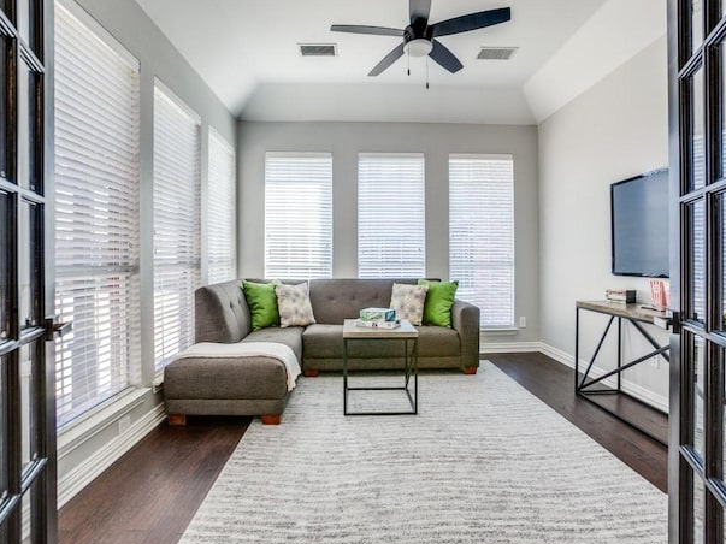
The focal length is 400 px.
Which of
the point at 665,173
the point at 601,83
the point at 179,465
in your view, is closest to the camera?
the point at 179,465

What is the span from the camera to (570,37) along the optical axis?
3.50 metres

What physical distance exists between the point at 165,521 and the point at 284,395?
1.08m

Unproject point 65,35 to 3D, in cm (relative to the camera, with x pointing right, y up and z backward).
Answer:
(-145, 115, -193)

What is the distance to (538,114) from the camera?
4.73 m

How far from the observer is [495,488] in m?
1.97

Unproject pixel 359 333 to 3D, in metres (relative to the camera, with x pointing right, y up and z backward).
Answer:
(-0.03, -0.45, -2.95)

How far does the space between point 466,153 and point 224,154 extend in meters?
2.83

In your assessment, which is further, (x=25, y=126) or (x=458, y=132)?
(x=458, y=132)

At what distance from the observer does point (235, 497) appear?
6.26 feet

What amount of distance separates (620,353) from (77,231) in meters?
4.02

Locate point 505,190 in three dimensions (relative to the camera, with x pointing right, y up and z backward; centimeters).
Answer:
(174, 100, -491)

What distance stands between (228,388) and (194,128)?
232cm

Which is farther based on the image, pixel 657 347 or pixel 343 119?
pixel 343 119

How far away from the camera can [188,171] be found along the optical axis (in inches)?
135

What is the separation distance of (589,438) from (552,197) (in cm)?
293

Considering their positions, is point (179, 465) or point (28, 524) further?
point (179, 465)

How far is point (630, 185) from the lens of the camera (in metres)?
3.27

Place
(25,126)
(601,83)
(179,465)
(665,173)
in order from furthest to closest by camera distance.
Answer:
(601,83) → (665,173) → (179,465) → (25,126)

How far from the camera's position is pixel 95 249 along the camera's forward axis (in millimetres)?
2201

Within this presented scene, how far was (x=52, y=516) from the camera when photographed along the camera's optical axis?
1.11 m

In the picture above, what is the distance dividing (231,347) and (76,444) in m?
1.10

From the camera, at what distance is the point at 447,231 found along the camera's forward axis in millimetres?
4861
